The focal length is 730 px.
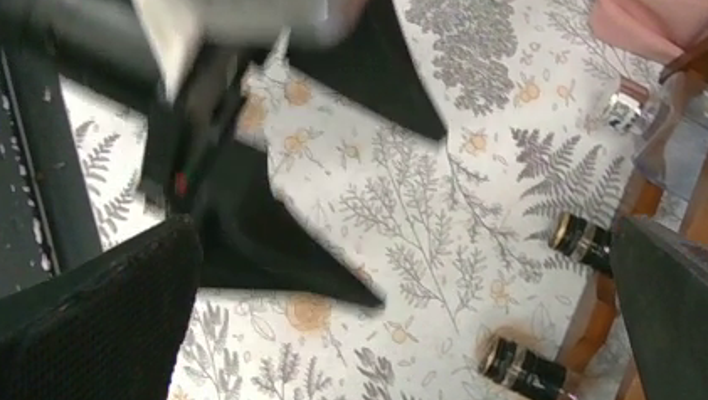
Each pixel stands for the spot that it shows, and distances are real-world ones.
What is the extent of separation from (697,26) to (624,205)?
0.465 ft

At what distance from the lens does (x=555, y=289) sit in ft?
1.70

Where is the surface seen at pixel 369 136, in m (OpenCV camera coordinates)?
(0.012, -0.046, 0.526)

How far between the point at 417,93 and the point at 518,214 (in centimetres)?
25.2

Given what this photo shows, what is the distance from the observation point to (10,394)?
0.277 feet

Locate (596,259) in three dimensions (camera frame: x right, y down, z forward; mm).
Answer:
(163, 40, 482)

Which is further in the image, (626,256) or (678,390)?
(626,256)

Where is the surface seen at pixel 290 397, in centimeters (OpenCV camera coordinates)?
(-4.0, 12.8, 49.2)

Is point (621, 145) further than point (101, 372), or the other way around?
point (621, 145)

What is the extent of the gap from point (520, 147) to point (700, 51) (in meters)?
0.14

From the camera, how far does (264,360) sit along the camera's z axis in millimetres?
495

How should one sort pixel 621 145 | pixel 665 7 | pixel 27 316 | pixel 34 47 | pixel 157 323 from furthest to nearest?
pixel 621 145
pixel 665 7
pixel 34 47
pixel 157 323
pixel 27 316

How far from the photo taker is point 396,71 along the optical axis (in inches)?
11.28

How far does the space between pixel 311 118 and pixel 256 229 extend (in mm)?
305

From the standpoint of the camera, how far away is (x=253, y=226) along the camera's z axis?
0.23 meters

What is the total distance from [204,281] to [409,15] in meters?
0.34

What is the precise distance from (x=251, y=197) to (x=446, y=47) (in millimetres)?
357

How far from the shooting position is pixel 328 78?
1.001 ft

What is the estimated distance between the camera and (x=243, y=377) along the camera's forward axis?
0.49m

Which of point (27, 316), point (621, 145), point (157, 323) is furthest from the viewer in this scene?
point (621, 145)

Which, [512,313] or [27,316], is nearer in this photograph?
[27,316]

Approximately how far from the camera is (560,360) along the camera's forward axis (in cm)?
49.4

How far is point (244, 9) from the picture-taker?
169 millimetres
